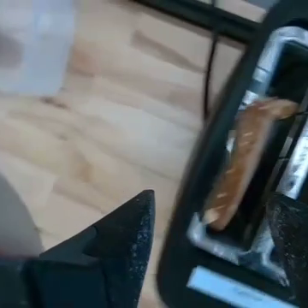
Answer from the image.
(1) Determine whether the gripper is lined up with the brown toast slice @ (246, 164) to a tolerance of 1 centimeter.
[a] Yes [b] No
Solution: [b]
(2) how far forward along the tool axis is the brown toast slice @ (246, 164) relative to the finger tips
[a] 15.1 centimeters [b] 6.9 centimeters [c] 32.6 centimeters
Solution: [b]
